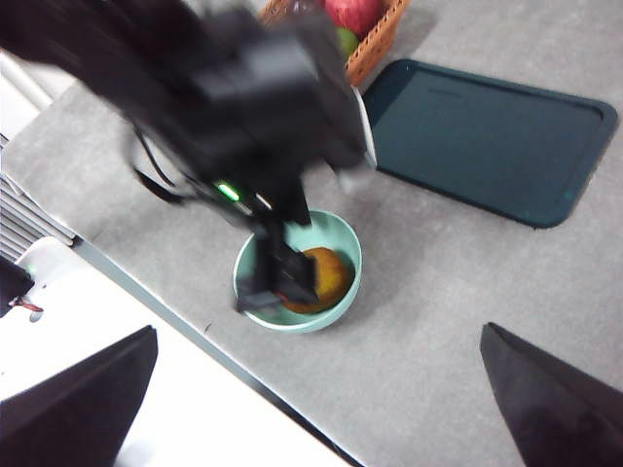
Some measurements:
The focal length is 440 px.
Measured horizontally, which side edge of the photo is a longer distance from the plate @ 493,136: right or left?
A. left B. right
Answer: A
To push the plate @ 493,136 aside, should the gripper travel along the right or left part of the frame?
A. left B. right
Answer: B
